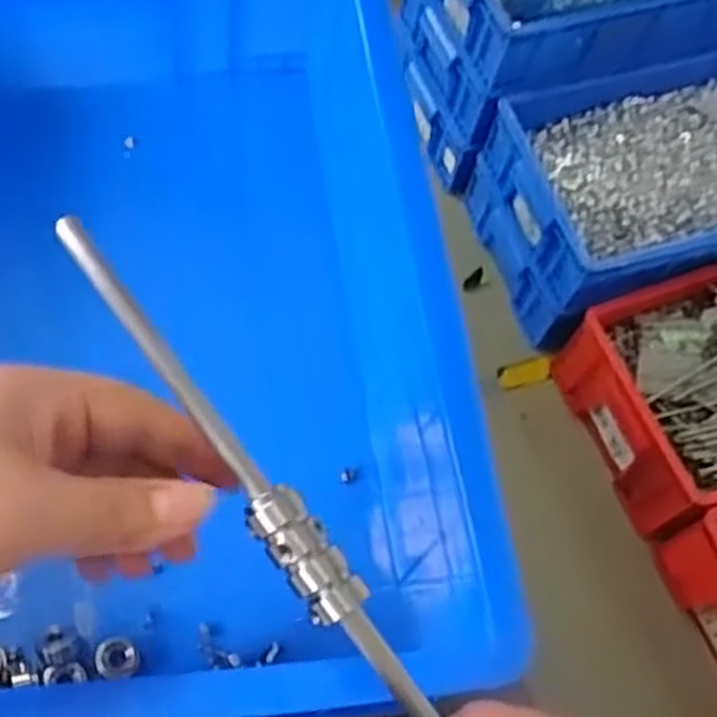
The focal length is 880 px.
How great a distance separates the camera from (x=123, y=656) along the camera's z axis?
36.8 cm

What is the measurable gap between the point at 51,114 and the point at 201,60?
0.094 m

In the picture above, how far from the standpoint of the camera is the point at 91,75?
21.10 inches

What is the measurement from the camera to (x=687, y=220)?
1438 millimetres

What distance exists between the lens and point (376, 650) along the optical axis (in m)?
0.267

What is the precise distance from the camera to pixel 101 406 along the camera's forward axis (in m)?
0.263

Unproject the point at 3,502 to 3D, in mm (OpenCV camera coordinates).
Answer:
(-95, 38, 221)

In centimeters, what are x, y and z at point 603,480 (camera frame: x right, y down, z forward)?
(35.3, 19.0, 137.8)

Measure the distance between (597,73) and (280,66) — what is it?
107.5 centimetres

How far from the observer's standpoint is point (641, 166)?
146.3 centimetres

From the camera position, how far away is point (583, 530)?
4.407ft

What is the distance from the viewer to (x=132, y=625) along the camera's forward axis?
1.246 ft

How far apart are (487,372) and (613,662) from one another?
47.9 cm

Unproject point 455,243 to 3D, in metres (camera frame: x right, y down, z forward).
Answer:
(0.148, -0.179, 1.564)

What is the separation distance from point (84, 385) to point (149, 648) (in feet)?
0.560

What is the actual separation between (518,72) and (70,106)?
3.211ft

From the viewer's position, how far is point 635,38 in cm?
148.0

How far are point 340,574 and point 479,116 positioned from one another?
4.279ft
